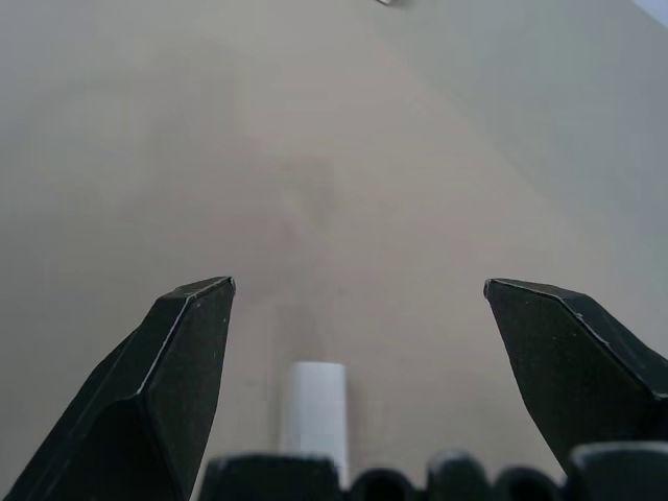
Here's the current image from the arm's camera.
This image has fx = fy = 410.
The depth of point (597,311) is 2.8 inches.
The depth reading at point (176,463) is 2.6 inches.
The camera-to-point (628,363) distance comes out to 2.4 inches.
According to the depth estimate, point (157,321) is 2.7 inches from the camera.
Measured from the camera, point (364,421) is 6.4 inches away.
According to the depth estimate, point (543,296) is 3.1 inches from the camera.
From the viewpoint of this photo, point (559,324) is 2.9 inches away.
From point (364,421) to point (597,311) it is 4.4 inches.
